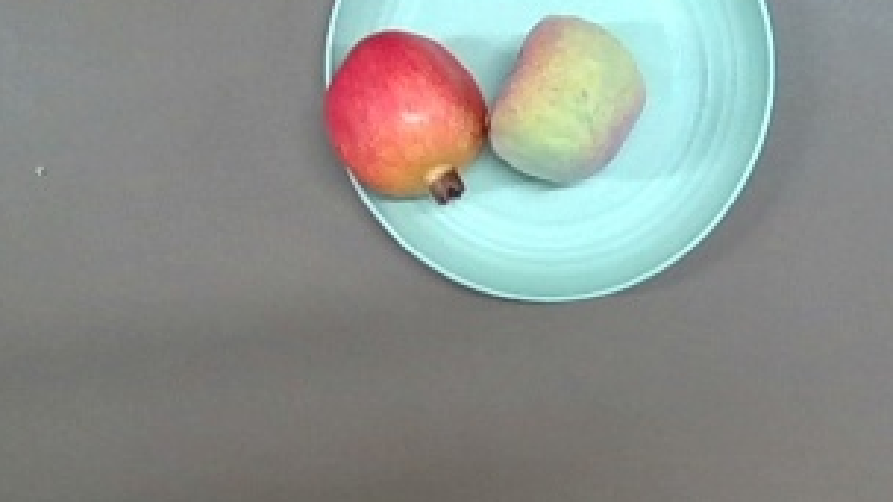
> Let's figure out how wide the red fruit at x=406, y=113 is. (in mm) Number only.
76
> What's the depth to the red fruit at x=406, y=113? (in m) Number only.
0.518
